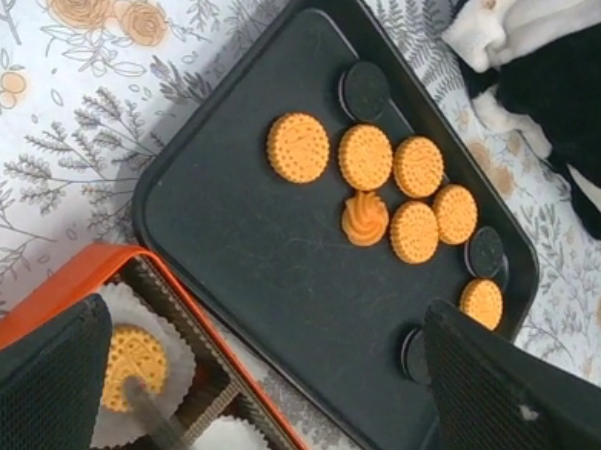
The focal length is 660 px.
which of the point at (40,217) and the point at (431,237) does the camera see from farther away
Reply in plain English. The point at (431,237) sits farther back.
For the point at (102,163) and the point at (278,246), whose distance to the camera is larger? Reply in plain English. Probably the point at (278,246).
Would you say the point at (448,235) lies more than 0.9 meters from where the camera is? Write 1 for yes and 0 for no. 0
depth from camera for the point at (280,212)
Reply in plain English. About 0.455 meters.
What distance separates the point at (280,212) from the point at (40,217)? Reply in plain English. They're about 0.162 meters apart.
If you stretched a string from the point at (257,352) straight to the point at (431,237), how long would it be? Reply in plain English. ~0.182 meters
